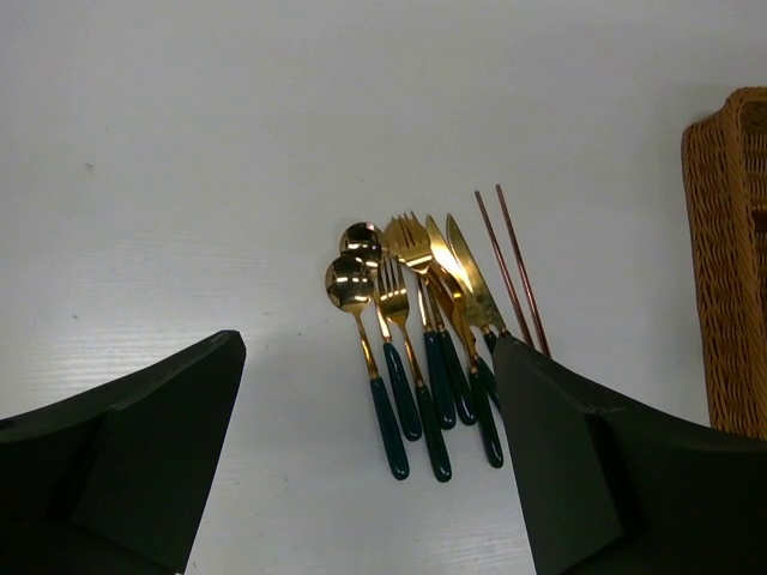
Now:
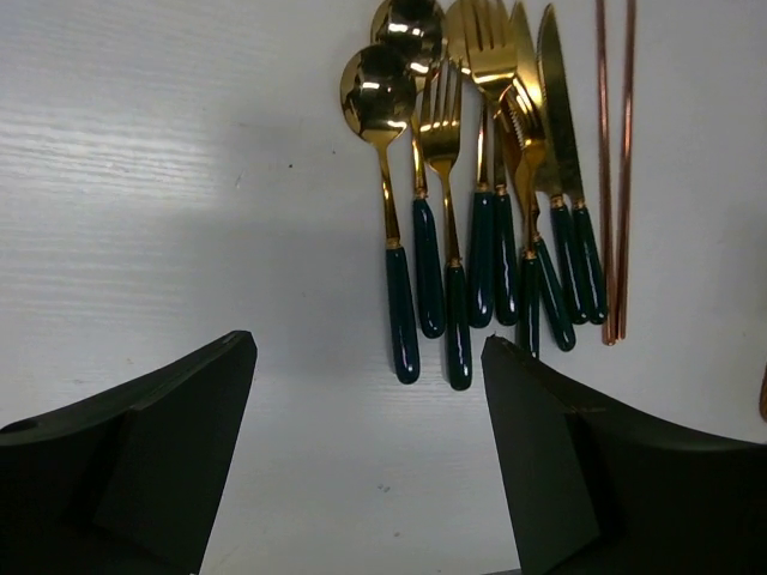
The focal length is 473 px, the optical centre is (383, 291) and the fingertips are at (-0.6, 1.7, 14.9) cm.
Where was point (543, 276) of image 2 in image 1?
[488, 384]
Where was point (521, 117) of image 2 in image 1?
[447, 280]
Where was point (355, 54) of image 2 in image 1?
[330, 264]
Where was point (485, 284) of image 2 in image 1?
[445, 395]
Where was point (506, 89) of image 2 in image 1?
[428, 265]
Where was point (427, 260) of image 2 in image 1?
[399, 384]
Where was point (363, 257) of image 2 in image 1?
[354, 387]
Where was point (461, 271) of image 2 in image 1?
[426, 388]
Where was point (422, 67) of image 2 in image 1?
[373, 263]
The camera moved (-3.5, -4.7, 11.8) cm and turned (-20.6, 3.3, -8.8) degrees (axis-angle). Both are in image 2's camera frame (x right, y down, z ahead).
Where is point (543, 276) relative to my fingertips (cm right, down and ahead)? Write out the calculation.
In image 1: (488, 384)
Lens distortion: small
With the camera's turn undone = (488, 384) rotated by (20.6, -3.3, 8.8) degrees = (457, 225)
Parallax in x = 457 − 543 = -86 px
Pixels from centre = 457 − 383 = 74 px
Depth = (focal length × move right − pixels from centre × move ahead) ÷ parallax = (473 × (-3.5) − 74 × 11.8) ÷ (-86) = (-1655.5 − 873.2) ÷ (-86) = -2528.7 ÷ (-86) = 29.4 cm
Right of the camera = (x − centre x) × depth ÷ focal length = (543 − 383) × 29.4 ÷ 473 = 9.9 cm
Down from the camera = (y − centre y) × depth ÷ focal length = (276 − 291) × 29.4 ÷ 473 = -0.9 cm
Offset = (right, down, depth) − fingertips = (9.9, -0.9, 29.4) − (-0.6, 1.7, 14.9) = (10.5, -2.6, 14.5) cm
Would the fingertips close on that exact spot? no
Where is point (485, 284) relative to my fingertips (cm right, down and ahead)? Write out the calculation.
In image 1: (445, 395)
Lens distortion: small
With the camera's turn undone = (445, 395) rotated by (20.6, -3.3, 8.8) degrees = (413, 229)
Parallax in x = 413 − 485 = -72 px
Pixels from centre = 413 − 383 = 30 px
Depth = (focal length × move right − pixels from centre × move ahead) ÷ parallax = (473 × (-3.5) − 30 × 11.8) ÷ (-72) = (-1655.5 − 354) ÷ (-72) = -2009.5 ÷ (-72) = 27.9 cm
Right of the camera = (x − centre x) × depth ÷ focal length = (485 − 383) × 27.9 ÷ 473 = 6.0 cm
Down from the camera = (y − centre y) × depth ÷ focal length = (284 − 291) × 27.9 ÷ 473 = -0.4 cm
Offset = (right, down, depth) − fingertips = (6.0, -0.4, 27.9) − (-0.6, 1.7, 14.9) = (6.6, -2.1, 13.0) cm
Would the fingertips close on that exact spot? no
